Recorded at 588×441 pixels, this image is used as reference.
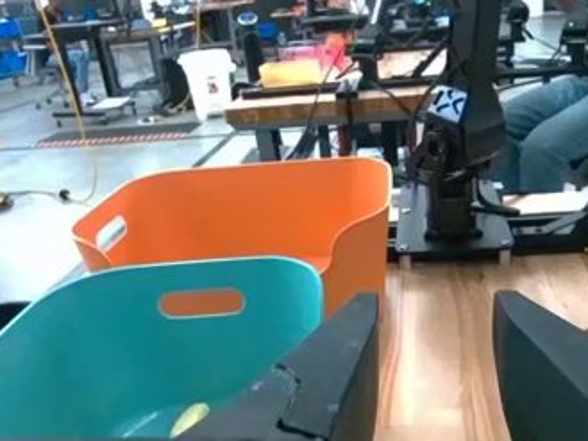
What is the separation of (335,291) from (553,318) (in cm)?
39.3

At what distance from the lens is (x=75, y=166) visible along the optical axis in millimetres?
4504

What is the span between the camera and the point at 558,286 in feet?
1.757

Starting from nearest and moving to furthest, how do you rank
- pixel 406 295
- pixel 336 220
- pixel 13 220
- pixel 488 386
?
pixel 488 386 → pixel 406 295 → pixel 336 220 → pixel 13 220

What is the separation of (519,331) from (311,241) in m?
0.553

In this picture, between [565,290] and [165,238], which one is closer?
[565,290]

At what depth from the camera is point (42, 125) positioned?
18.739ft

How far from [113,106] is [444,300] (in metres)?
5.413

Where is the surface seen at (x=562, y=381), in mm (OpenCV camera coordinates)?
(34, 21, 70)

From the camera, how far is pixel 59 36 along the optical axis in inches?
211.85

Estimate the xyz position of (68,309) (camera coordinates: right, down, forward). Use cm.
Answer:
(-14.8, 6.0, 41.6)

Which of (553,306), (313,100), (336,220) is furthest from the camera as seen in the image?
(313,100)

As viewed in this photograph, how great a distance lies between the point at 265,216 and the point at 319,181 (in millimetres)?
71

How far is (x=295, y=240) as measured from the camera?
63.9 cm

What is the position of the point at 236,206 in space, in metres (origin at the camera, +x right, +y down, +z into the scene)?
(-0.058, -0.015, 0.639)

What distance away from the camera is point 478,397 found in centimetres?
41.4

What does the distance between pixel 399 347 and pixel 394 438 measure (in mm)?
107

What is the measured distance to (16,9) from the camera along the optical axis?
209.99 inches

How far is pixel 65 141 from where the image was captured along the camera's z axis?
529.4cm

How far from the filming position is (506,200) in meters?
0.722

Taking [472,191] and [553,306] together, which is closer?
[553,306]

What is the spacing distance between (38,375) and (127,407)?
75mm
